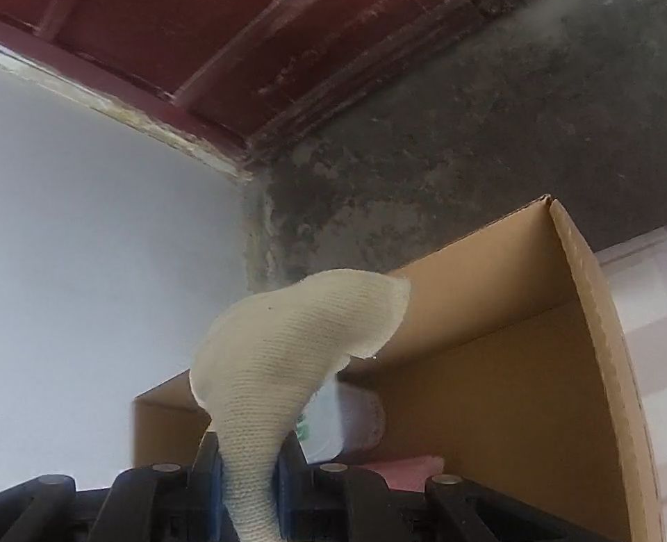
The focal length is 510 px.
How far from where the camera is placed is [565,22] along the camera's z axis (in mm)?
816

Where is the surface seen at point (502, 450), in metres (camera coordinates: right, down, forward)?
(0.101, 0.101, 0.279)

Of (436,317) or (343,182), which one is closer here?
(436,317)

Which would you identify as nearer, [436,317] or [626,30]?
[436,317]

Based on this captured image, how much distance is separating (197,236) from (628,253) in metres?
0.964

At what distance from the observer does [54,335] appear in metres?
0.782

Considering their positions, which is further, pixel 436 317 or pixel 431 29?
pixel 431 29

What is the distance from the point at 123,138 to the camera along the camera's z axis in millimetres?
1048

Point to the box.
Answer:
[594, 347]

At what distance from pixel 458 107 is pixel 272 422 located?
919 millimetres

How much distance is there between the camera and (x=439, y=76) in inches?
38.77

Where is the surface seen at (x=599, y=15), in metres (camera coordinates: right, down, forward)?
(0.494, -0.462, 0.768)

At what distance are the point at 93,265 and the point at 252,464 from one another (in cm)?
88.2

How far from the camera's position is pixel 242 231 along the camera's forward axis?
123.3cm

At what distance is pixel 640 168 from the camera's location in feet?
2.187

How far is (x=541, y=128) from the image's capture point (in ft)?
2.635

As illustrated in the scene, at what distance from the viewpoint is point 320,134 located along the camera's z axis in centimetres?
117.6

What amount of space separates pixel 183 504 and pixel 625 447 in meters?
0.144
